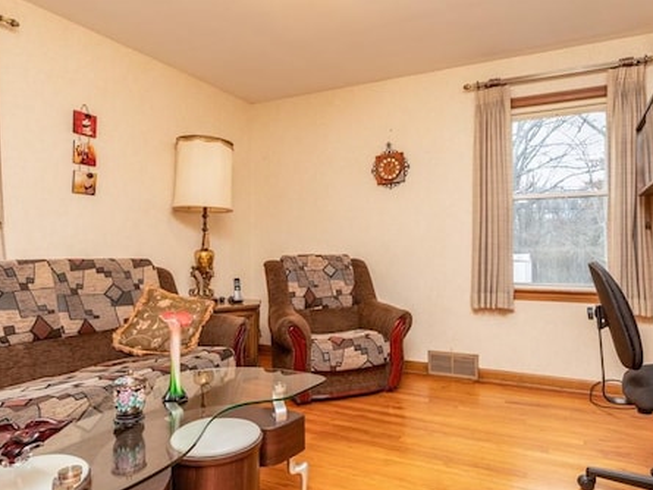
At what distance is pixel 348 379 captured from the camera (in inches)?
116

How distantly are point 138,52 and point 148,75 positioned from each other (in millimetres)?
173

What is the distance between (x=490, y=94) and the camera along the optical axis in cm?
317

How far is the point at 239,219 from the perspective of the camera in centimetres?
433

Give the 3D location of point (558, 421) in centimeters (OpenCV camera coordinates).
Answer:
(140, 106, 238)

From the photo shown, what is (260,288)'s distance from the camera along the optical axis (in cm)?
445

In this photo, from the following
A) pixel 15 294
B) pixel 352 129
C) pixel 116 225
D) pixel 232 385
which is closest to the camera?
pixel 232 385

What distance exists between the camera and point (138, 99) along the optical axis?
3400mm

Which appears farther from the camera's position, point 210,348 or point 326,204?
point 326,204

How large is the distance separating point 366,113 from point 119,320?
256 centimetres

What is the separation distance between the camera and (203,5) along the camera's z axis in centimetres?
268

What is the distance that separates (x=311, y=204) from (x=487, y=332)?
2002 mm

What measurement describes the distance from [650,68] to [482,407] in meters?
2.60

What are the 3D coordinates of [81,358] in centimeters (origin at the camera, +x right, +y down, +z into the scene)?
(-128, 60, 241)

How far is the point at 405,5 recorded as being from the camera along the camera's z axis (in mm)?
2515

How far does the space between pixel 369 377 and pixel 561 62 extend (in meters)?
2.74

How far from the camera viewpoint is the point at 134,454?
1286 millimetres

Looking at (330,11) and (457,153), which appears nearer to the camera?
(330,11)

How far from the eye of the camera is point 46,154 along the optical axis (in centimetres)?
286

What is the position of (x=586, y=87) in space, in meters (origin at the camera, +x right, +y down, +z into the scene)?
(1.91, -1.16, 2.87)

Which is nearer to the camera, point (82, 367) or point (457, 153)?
point (82, 367)

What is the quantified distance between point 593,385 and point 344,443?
6.20 ft

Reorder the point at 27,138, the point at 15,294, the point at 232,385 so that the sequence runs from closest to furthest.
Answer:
the point at 232,385
the point at 15,294
the point at 27,138
